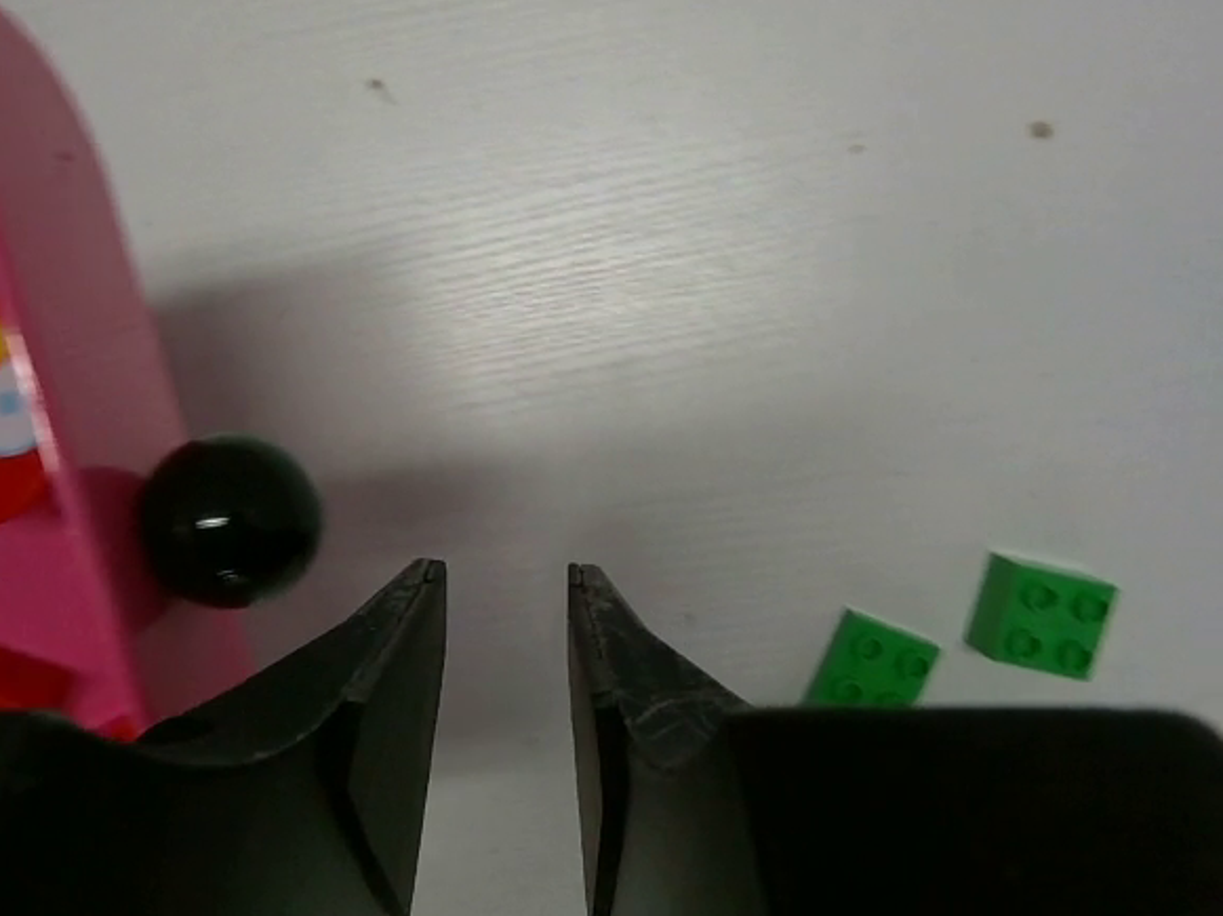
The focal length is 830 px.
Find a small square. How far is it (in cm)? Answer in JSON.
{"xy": [878, 664], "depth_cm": 26.8}
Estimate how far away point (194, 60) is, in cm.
26.4
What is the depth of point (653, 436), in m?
0.272
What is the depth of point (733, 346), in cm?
26.7
